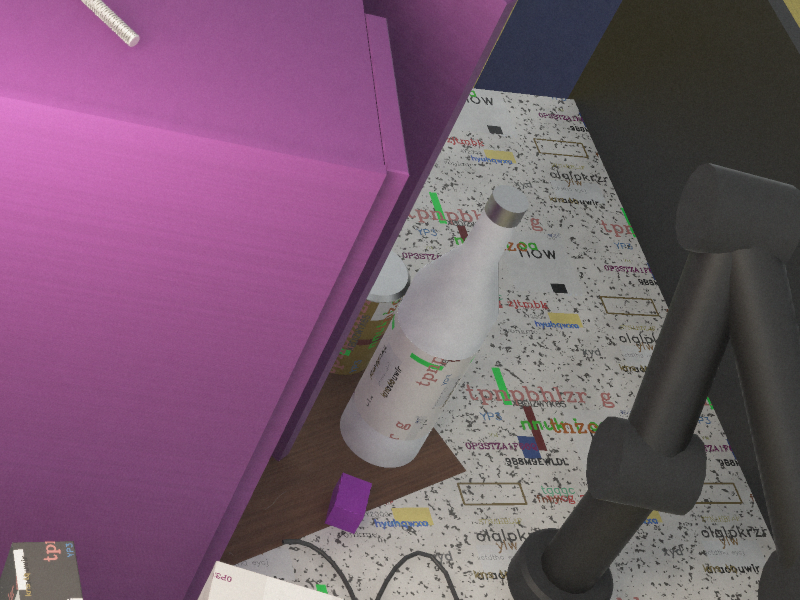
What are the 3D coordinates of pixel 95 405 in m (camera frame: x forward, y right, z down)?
(1.046, -0.191, 0.066)

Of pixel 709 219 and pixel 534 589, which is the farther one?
pixel 534 589

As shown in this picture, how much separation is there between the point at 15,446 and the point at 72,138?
0.884 ft

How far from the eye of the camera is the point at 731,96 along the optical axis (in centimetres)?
166.6

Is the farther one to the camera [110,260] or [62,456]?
[62,456]

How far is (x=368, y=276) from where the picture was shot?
4.144 ft

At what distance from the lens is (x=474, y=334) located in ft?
4.416

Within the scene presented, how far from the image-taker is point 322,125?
0.932 metres

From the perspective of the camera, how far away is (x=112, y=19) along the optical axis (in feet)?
3.002

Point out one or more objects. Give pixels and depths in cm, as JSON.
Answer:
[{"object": "block", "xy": [348, 503], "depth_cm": 138.7}]

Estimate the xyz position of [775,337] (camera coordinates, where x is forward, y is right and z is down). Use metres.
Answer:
(1.238, 0.279, 0.028)

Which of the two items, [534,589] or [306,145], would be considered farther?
[534,589]

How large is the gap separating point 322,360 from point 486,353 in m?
0.309

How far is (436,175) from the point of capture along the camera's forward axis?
1.763m

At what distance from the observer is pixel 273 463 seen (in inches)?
56.00

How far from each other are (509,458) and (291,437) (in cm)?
23.0

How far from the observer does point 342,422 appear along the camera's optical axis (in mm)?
1472

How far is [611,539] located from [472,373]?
289 mm
